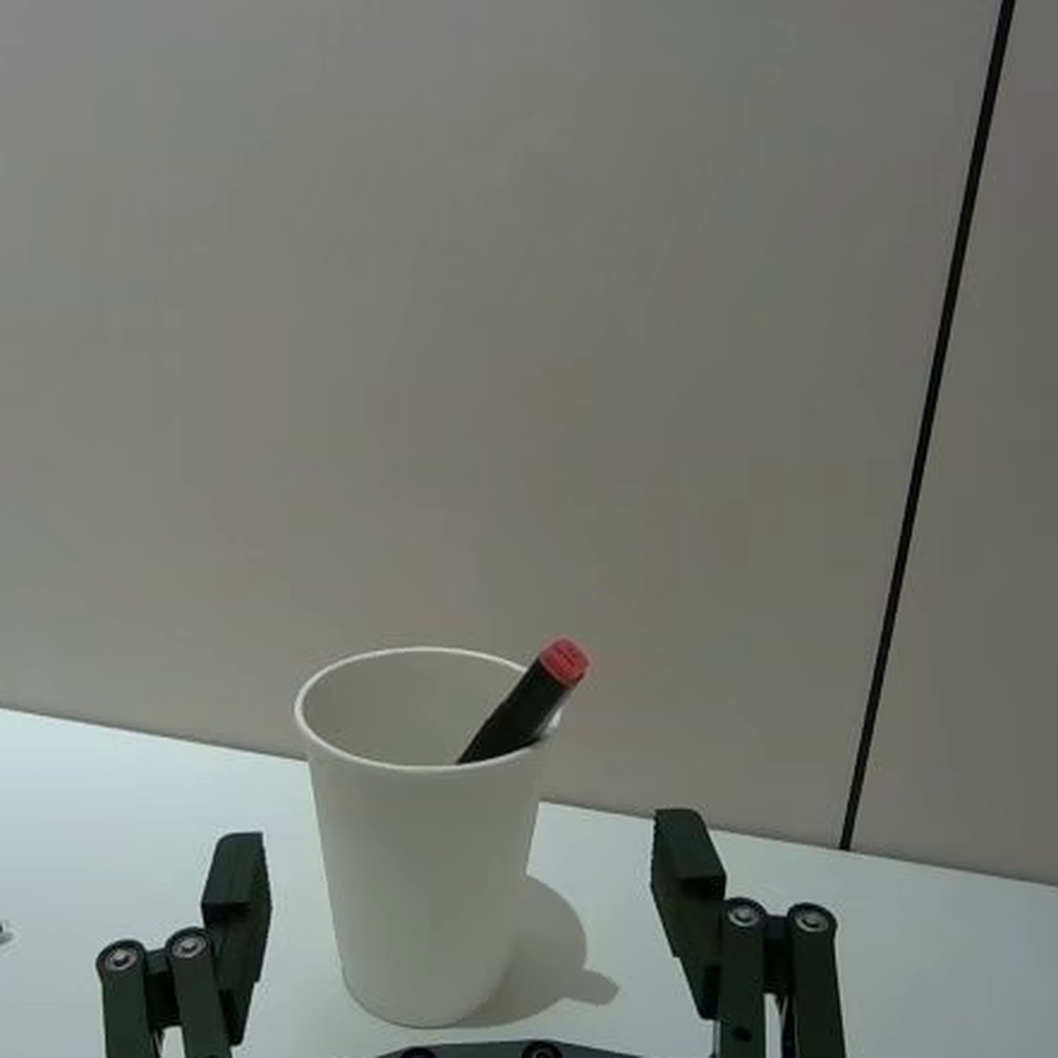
The longest measurement of the cup is around 5 inches.
